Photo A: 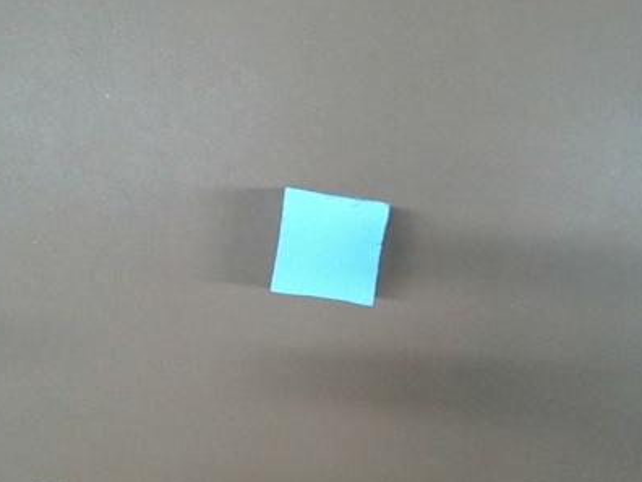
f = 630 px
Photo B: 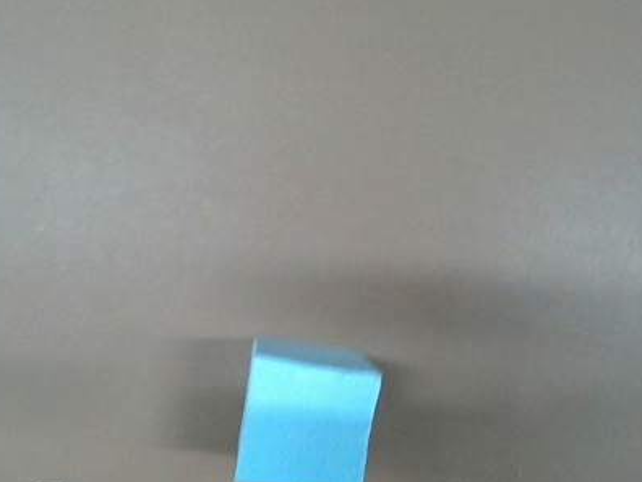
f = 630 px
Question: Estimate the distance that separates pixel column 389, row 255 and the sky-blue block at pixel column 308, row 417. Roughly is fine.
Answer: 4 inches

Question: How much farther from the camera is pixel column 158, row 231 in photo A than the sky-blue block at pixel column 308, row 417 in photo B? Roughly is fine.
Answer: 5 inches

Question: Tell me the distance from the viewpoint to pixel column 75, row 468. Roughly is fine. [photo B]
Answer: 13 inches

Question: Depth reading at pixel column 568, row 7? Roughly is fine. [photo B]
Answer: 14 inches

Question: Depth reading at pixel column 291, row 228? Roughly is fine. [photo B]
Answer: 13 inches

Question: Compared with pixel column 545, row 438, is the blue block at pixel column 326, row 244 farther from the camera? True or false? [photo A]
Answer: false

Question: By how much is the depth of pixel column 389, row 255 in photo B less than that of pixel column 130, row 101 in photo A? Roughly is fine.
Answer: 2 inches

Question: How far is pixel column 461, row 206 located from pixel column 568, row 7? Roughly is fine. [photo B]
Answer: 5 inches

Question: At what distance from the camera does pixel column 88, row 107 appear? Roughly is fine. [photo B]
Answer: 13 inches

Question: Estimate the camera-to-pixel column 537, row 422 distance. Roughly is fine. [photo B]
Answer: 14 inches

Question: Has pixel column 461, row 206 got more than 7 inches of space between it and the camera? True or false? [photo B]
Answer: true

